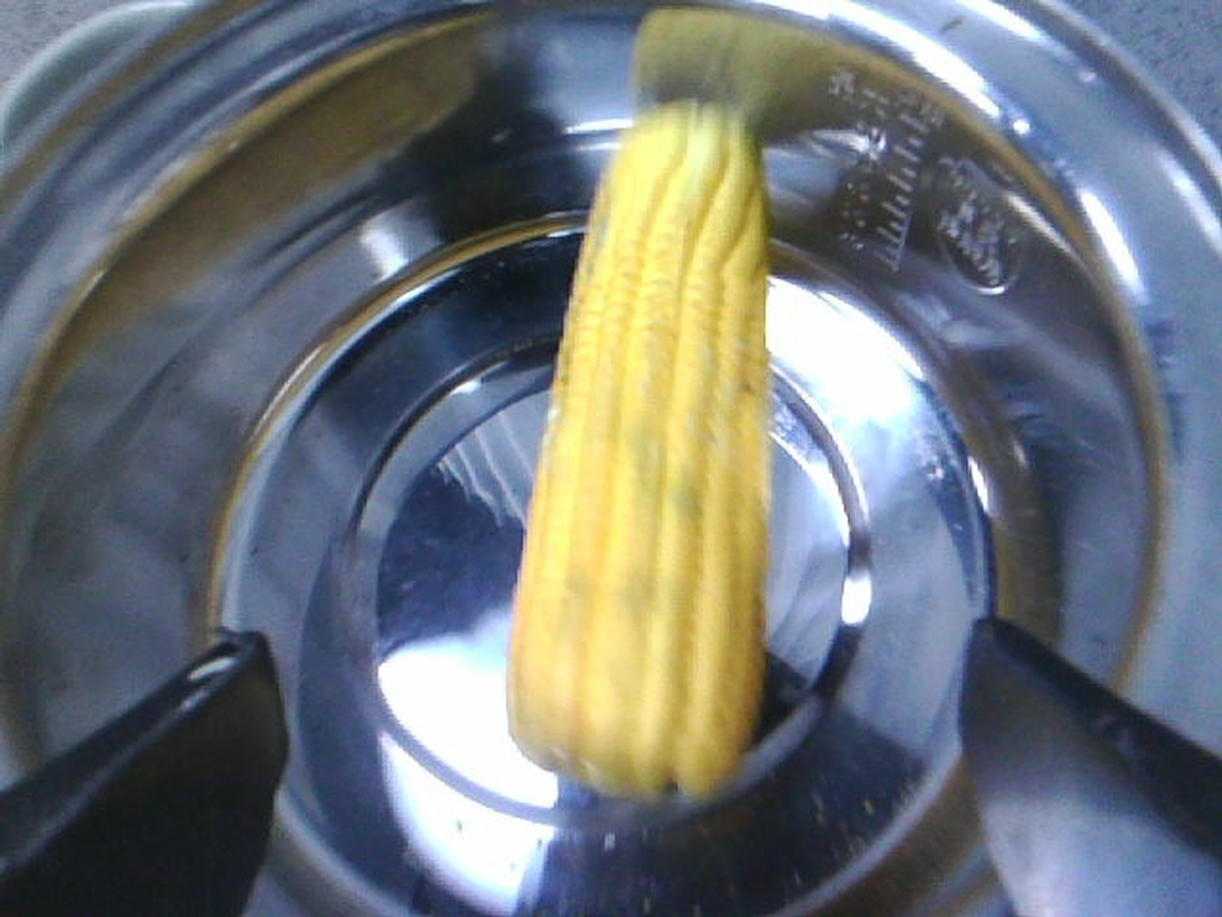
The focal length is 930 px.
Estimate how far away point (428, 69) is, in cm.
20.1
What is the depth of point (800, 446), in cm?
22.6
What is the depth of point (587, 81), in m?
0.20
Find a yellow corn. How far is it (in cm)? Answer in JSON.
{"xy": [638, 616], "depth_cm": 13.8}
